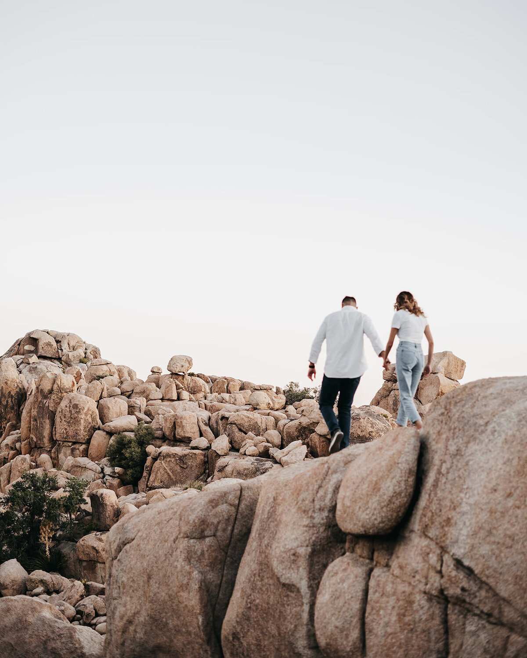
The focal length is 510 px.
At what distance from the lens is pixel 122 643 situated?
891 cm

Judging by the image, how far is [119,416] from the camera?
119ft

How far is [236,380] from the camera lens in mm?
54688

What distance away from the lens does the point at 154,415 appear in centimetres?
3603

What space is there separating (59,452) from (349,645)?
32121 mm

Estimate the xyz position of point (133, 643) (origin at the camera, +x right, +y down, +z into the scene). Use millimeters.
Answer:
(-2244, 5429, 8820)

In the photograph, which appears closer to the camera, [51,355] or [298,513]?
[298,513]

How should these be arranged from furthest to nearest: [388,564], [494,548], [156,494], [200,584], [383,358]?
[156,494], [383,358], [200,584], [388,564], [494,548]

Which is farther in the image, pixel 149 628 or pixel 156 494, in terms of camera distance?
pixel 156 494

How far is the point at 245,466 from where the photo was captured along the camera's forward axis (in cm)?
2458

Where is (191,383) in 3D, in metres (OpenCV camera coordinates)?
(-6.76, 5.15, 48.22)

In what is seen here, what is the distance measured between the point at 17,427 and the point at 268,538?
37675mm

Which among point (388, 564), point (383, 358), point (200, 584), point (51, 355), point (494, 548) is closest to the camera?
point (494, 548)

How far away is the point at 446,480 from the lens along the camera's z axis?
237 inches

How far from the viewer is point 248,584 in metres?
7.71

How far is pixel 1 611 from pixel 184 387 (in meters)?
34.9

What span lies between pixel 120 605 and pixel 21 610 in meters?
3.30

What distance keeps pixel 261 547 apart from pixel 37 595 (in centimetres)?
1173

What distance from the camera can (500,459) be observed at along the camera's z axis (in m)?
5.56

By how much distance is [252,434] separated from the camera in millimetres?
28234

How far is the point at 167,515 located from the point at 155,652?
2.21m

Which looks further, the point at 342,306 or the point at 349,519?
the point at 342,306

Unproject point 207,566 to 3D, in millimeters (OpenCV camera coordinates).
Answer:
(-922, 3894, 8367)
